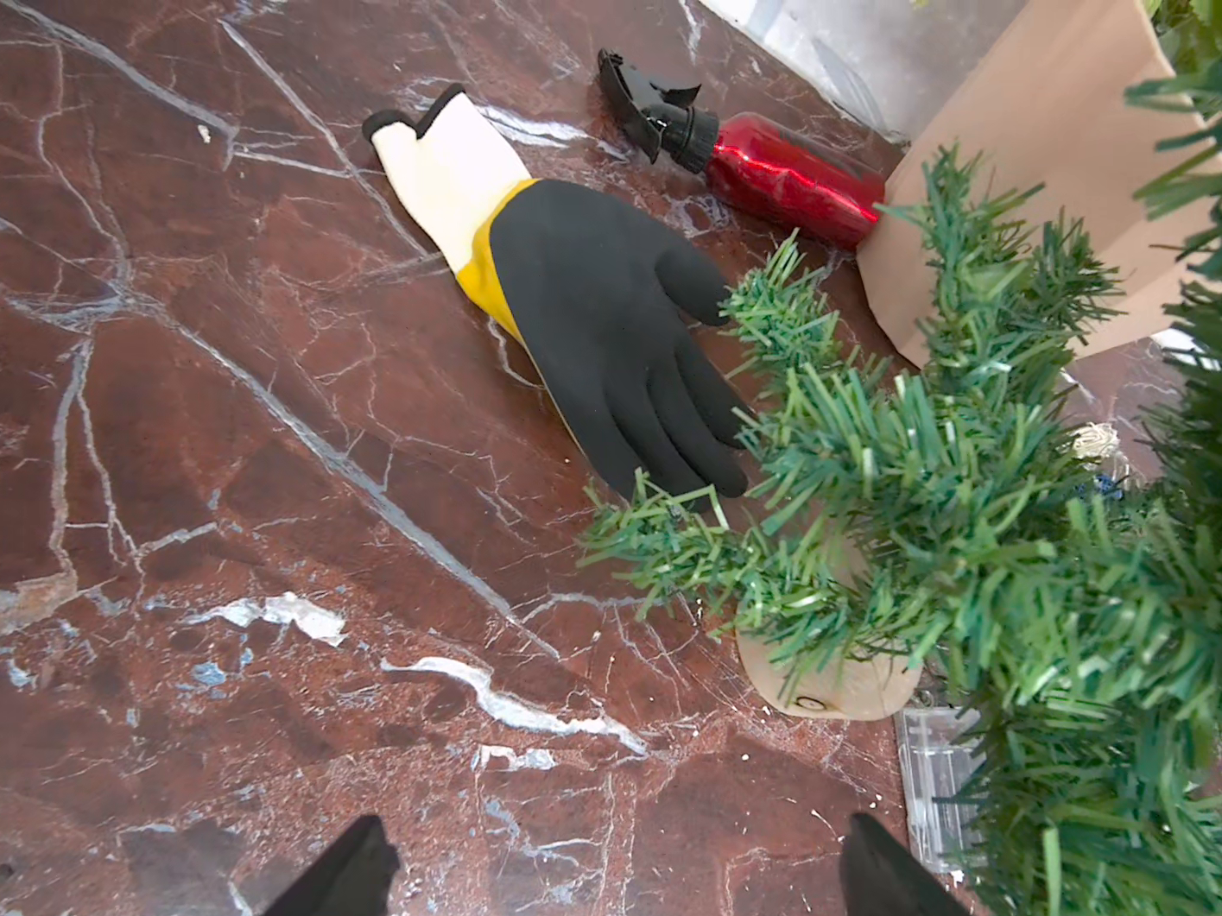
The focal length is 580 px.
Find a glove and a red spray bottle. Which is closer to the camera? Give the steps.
Glove: pixel (566, 264), depth: about 28.9 cm
Red spray bottle: pixel (774, 174), depth: about 35.7 cm
Compare the depths: 28.9 < 35.7
Closer: glove
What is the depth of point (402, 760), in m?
0.239
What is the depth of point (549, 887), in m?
0.248
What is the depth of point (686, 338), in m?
0.313
